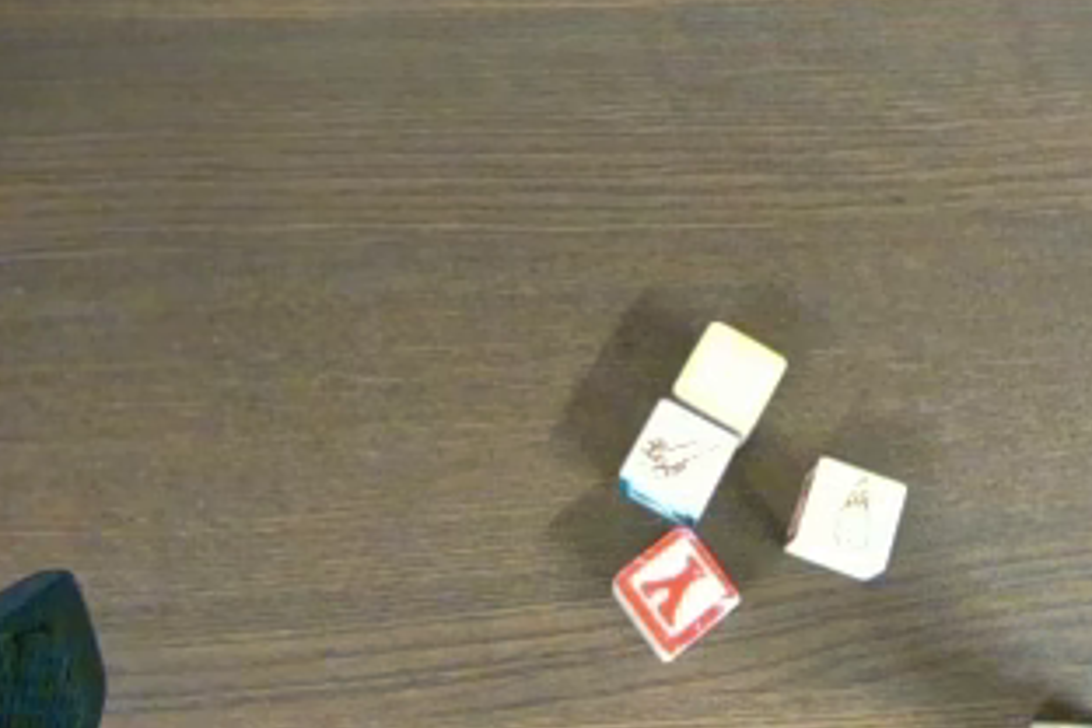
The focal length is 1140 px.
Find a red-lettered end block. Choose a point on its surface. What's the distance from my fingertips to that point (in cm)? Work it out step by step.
Where the fingertips would meet: at (654, 629), depth ≈ 9.5 cm
Red-lettered end block: at (673, 589), depth ≈ 36.2 cm
Forward = object depth - fingertip depth = 36.2 - 9.5 = 26.7 cm
Right of the fingertips ≈ 0.3 cm
Down from the fingertips ≈ 8.2 cm
Total distance = √(forward² + right² + down²) = √(26.7² + 0.3² + 8.2²) = 27.9 cm
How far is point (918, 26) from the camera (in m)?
0.490
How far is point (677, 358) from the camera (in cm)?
42.5
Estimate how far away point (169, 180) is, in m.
0.444
